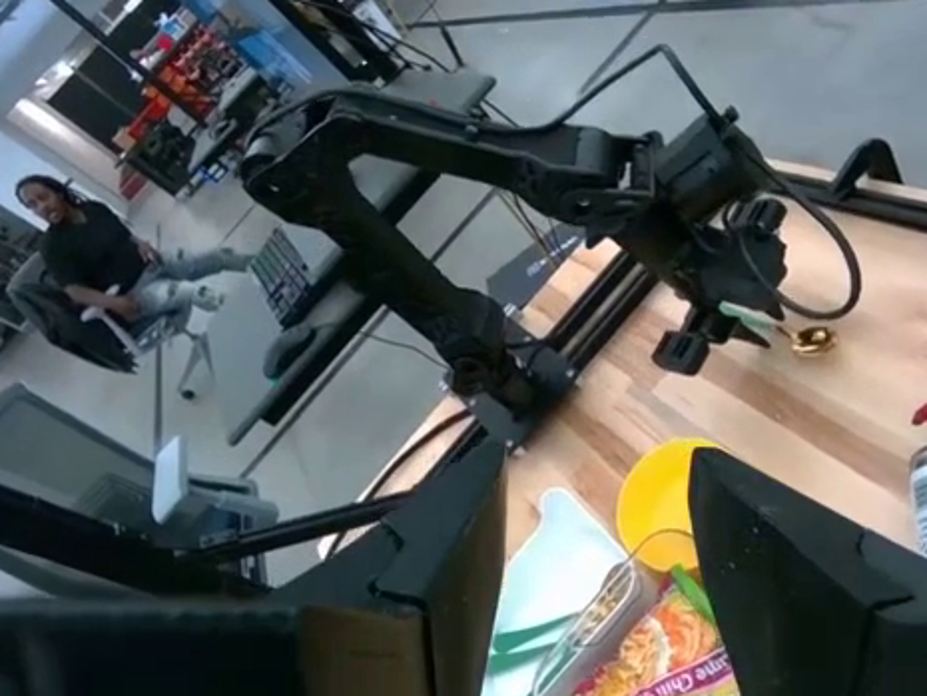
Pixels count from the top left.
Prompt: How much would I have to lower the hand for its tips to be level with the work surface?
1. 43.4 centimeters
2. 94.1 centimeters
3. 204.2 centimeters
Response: 1.

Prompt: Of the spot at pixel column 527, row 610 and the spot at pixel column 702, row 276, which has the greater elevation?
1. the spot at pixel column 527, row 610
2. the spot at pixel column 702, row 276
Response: 2.

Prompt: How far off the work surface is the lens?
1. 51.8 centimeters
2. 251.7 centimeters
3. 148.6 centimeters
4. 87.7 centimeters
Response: 1.

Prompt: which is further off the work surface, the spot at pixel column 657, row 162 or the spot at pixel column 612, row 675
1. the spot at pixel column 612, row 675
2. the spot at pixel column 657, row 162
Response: 2.

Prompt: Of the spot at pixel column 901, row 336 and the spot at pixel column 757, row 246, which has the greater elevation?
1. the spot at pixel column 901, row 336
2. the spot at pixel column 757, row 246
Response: 2.

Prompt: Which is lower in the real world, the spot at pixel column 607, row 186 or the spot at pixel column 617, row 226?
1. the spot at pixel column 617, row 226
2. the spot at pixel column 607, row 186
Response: 1.

